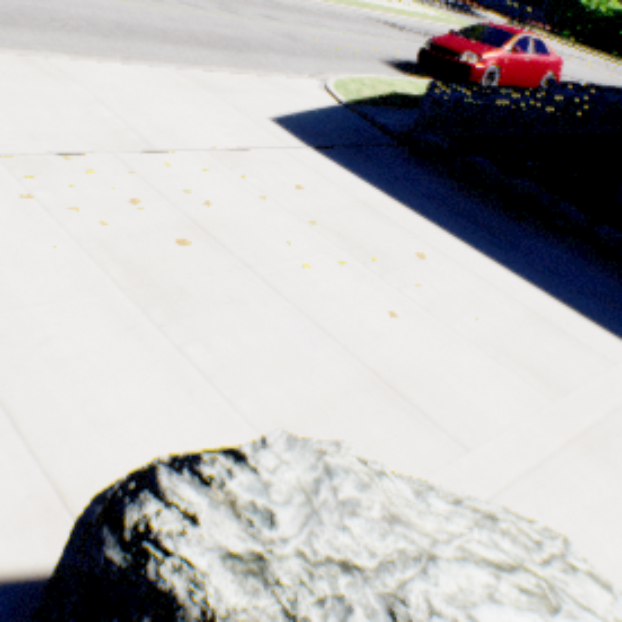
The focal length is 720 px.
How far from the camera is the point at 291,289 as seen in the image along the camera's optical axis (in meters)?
6.38

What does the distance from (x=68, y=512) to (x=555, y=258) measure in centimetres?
678

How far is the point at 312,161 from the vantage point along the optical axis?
9.46 m

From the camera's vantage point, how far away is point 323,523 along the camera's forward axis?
102 inches

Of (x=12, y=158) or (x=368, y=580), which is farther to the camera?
(x=12, y=158)

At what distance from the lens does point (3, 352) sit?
4.69 meters

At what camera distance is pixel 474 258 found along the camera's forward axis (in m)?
8.14

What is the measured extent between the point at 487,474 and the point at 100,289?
121 inches

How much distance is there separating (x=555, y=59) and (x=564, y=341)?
1472cm

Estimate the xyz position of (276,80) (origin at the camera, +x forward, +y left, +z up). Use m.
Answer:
(12.73, 0.64, 4.27)

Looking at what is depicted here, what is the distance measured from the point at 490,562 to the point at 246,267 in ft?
13.7

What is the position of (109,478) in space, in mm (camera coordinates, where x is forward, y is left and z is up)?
(4106, 1073, -857)

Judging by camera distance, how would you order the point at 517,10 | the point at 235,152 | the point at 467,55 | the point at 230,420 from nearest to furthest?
1. the point at 230,420
2. the point at 235,152
3. the point at 467,55
4. the point at 517,10

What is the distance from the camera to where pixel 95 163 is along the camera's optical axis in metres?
7.48

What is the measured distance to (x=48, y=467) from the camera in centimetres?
406

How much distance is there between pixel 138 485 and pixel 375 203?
6.53 m

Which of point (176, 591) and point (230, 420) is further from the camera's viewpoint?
point (230, 420)

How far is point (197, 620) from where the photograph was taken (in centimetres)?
236

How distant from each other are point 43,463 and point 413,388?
2692 millimetres

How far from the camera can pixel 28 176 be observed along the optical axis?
267 inches

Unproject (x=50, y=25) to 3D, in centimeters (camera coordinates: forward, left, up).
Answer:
(1165, 440, 483)

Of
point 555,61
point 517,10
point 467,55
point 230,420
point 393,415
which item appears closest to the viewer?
point 230,420

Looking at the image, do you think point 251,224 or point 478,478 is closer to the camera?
point 478,478
